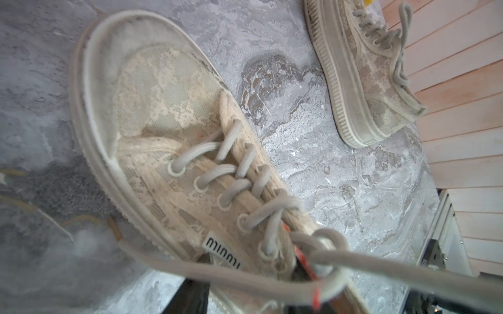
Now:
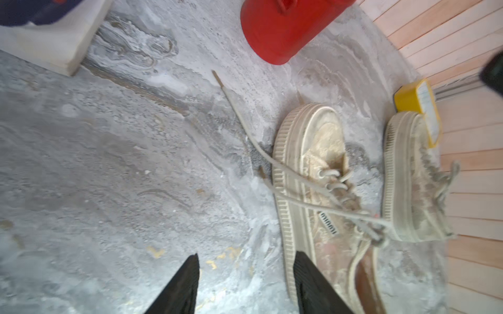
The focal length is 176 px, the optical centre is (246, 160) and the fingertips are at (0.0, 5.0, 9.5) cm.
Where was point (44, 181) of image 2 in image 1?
out of view
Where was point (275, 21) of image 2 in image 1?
out of view
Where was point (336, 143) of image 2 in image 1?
[195, 82]
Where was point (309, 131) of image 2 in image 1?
[95, 97]
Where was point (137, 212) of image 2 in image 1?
out of view
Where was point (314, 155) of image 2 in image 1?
[143, 138]
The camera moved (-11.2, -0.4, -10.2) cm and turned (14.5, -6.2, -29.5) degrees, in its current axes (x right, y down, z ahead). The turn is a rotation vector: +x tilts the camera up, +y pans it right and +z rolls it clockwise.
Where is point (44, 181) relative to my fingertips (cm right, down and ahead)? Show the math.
Match in image 1: out of view, so can't triangulate
Depth by eye ≈ 12.7 cm
Right of the camera = (x - centre x) × depth / focal length = (44 - 246) × 12.7 / 176 = -14.6 cm
Down from the camera = (y - centre y) × depth / focal length = (181 - 160) × 12.7 / 176 = 1.5 cm
From the fingertips = (right, down, depth) - fingertips = (-14.6, 1.5, 12.7) - (0.0, 5.0, 9.5) = (-14.6, -3.5, 3.2) cm
Between the fingers? no
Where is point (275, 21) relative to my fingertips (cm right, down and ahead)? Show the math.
Match in image 1: out of view, so can't triangulate
Depth by eye ≈ 18.9 cm
Right of the camera ≈ 3.1 cm
Down from the camera ≈ -14.0 cm
From the fingertips = (right, down, depth) - fingertips = (3.1, -14.0, 18.9) - (0.0, 5.0, 9.5) = (3.1, -19.0, 9.4) cm
Between the fingers? no
